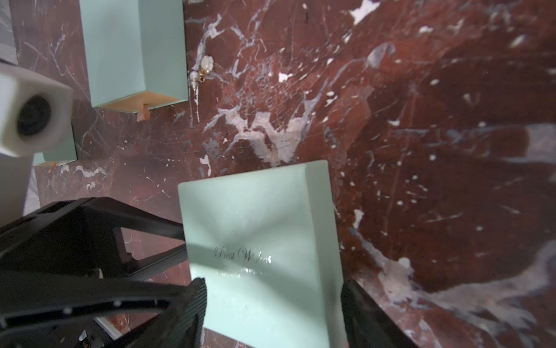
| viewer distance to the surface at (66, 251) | 114 mm |
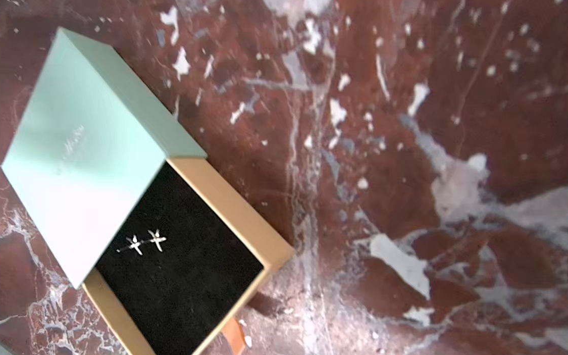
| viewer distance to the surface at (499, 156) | 139 mm |
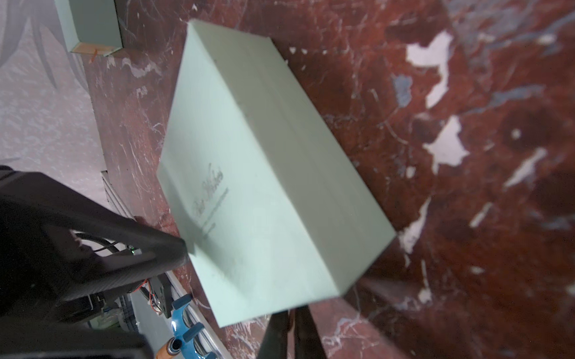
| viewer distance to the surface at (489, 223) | 60 mm |
